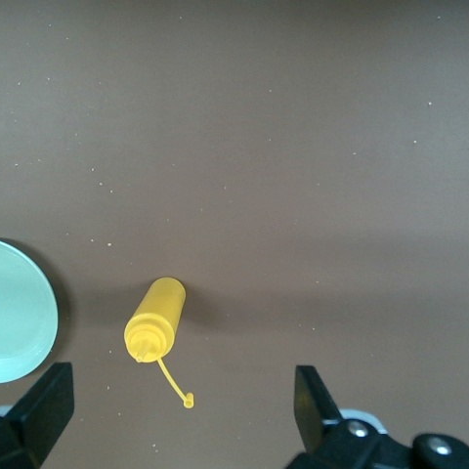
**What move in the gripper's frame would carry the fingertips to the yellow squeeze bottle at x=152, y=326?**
41 mm left, 41 mm down and 171 mm forward

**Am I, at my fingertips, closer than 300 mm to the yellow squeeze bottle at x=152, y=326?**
yes

